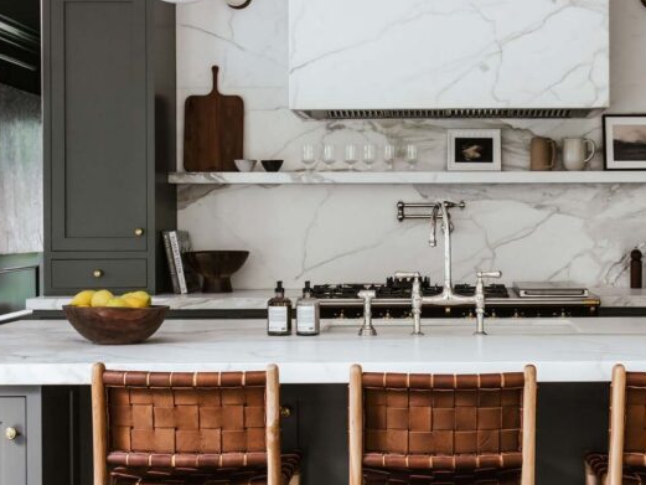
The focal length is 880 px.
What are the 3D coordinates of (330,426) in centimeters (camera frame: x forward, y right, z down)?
(239, 2, 50)

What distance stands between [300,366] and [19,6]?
5902 mm

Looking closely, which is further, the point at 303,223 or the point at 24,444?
the point at 303,223

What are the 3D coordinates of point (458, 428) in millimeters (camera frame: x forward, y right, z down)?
(1892, 295, 407)

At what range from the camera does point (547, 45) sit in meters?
4.03

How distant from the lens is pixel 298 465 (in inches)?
87.1

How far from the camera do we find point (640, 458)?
1861 mm

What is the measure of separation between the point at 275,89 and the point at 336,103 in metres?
0.68

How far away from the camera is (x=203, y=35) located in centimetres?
480

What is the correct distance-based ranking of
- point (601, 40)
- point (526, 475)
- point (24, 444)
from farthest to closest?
point (601, 40) > point (24, 444) > point (526, 475)

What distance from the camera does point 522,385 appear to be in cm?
185

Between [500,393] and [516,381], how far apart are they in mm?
52

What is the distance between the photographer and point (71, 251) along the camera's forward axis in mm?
4443

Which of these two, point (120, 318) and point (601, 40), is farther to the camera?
point (601, 40)

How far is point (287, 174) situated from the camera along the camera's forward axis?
4.52 m

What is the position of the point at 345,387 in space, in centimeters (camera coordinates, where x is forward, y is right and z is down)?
(237, 6, 39)

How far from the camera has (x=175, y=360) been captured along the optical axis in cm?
218

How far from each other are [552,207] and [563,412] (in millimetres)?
2484

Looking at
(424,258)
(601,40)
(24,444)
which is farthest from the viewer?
(424,258)

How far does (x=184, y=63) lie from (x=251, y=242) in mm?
1010

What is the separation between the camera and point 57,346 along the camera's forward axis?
2466 mm

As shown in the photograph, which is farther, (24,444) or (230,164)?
(230,164)

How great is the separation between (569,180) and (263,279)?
1719 mm
